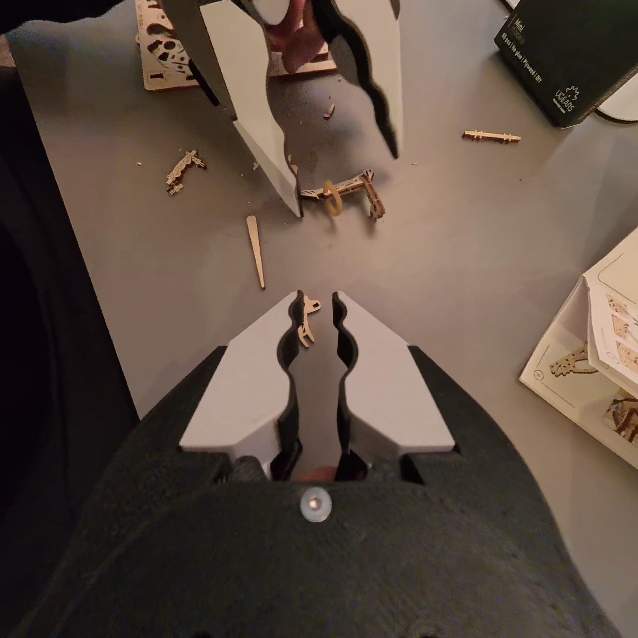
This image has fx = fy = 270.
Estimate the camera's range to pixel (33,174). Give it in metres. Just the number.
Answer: 0.196
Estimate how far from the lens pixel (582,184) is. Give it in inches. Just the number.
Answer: 7.7
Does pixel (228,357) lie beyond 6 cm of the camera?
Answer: Yes
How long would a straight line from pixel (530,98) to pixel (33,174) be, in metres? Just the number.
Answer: 0.381
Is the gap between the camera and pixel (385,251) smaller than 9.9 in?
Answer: Yes
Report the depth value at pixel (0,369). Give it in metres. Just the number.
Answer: 0.154
